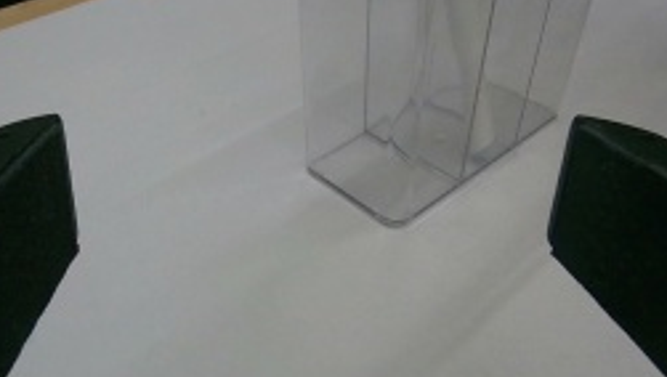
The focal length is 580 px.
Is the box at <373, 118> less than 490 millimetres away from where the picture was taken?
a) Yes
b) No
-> a
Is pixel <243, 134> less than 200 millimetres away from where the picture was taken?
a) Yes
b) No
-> b
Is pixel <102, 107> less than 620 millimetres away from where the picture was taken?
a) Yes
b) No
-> a
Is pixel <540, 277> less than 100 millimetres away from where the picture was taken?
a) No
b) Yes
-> a
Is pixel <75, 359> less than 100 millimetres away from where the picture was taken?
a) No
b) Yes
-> a
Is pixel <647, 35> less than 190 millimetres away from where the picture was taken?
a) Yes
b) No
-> b
